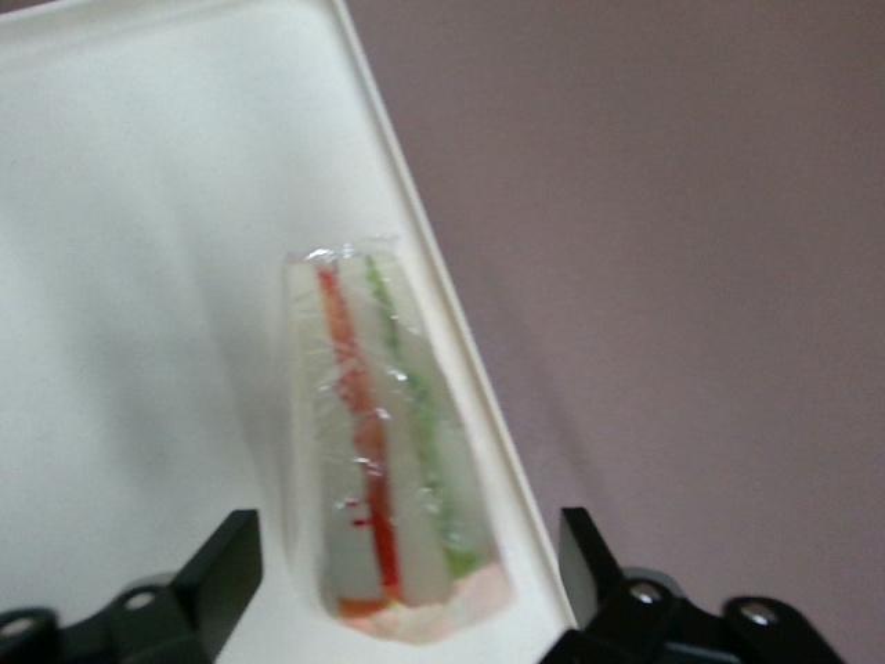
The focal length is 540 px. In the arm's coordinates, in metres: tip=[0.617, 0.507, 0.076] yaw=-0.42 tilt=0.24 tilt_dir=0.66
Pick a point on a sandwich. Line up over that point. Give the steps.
Sandwich: at (385, 462)
Where the gripper would land: (411, 491)
Gap right in the image: about -0.009 m
Gap up in the image: about 0.010 m
Image right, in the arm's axes = (cos(yaw), sin(yaw)) = (cos(-0.42), sin(-0.42)) = (0.913, -0.408)
Image up, in the arm's axes = (-sin(yaw), cos(yaw)) = (0.408, 0.913)
Move = gap right * image right + gap up * image up = -0.009 * (0.913, -0.408) + 0.010 * (0.408, 0.913) = (-0.004, 0.013) m
Goal = tip + move = (0.617, 0.507) + (-0.004, 0.013) = (0.613, 0.520) m
Distance to move = sqrt((-0.004)^2 + 0.013^2) = 0.014 m
Already lined up (within 0.02 m)? 0.014 < 0.02, so yes
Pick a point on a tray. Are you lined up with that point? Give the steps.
Tray: at (154, 278)
Where the gripper would land: (411, 491)
Gap right in the image: about -0.108 m
Gap up in the image: about 0.085 m
Image right, in the arm's axes = (cos(yaw), sin(yaw)) = (cos(-0.42), sin(-0.42)) = (0.913, -0.408)
Image up, in the arm's axes = (-sin(yaw), cos(yaw)) = (0.408, 0.913)
Move = gap right * image right + gap up * image up = -0.108 * (0.913, -0.408) + 0.085 * (0.408, 0.913) = (-0.064, 0.122) m
Goal = tip + move = (0.617, 0.507) + (-0.064, 0.122) = (0.553, 0.629) m
Distance to move = sqrt((-0.064)^2 + 0.122^2) = 0.138 m
Lined up (within 0.02 m)? 0.138 >= 0.02, so no
